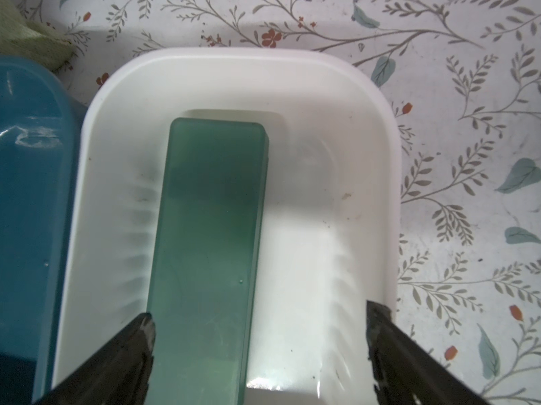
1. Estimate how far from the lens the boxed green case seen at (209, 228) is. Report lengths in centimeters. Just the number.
15.0
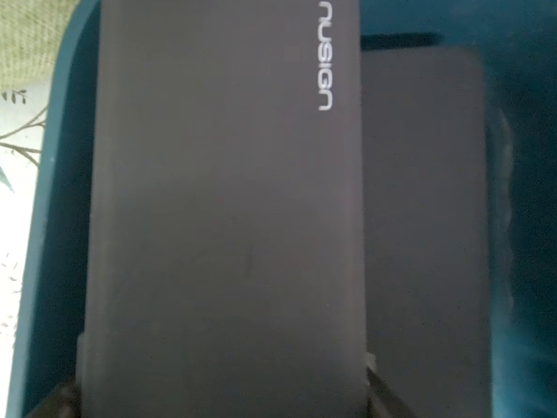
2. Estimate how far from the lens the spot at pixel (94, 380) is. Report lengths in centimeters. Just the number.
6.7
